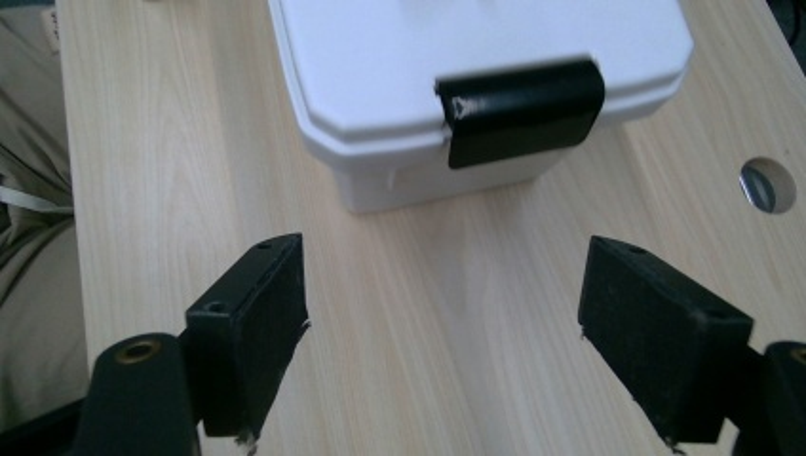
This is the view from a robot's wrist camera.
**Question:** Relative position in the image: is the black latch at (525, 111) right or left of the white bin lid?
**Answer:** right

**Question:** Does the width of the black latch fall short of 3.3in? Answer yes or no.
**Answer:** yes

